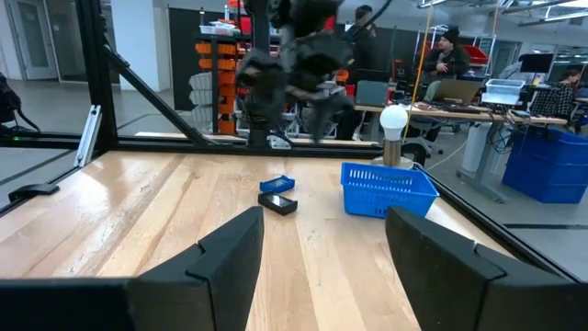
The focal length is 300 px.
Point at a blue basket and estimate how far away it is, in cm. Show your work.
Position in the image: (374, 194)
Opposite edges: (344, 188), (435, 198)
Apparent size = √((435 - 344)² + (198 - 188)²) = 92 px
Actual size ≈ 14.0 cm
Depth = focal length × actual size / apparent size = 300 × 14.0 / 92 = 45.7 cm
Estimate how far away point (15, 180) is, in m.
2.200
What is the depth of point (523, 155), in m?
2.856
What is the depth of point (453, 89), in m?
2.566
